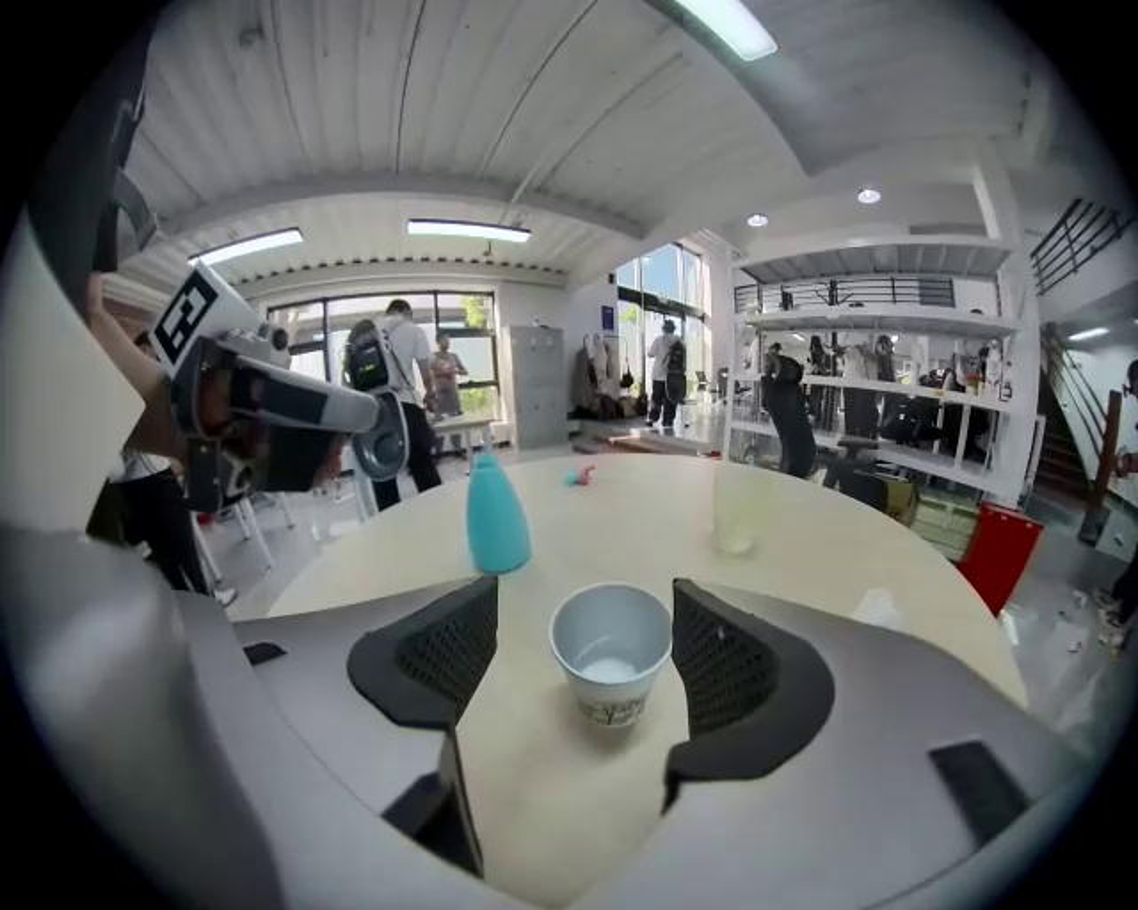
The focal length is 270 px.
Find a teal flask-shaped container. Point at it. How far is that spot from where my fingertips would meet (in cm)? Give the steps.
Where the fingertips would meet: at (563, 580), depth: about 10.7 cm
Teal flask-shaped container: at (495, 526), depth: about 30.2 cm
Forward = object depth - fingertip depth = 30.2 - 10.7 = 19.5 cm
Right of the fingertips: about -9.3 cm
Down from the fingertips: about 3.3 cm
Distance = sqrt(forward^2 + right^2 + down^2) = sqrt(19.5^2 + (-9.3)^2 + 3.3^2) = 21.9 cm
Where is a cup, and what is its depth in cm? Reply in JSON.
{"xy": [607, 624], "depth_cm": 19.0}
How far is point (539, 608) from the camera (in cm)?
25.7
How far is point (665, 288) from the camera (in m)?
5.867
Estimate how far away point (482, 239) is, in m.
2.764
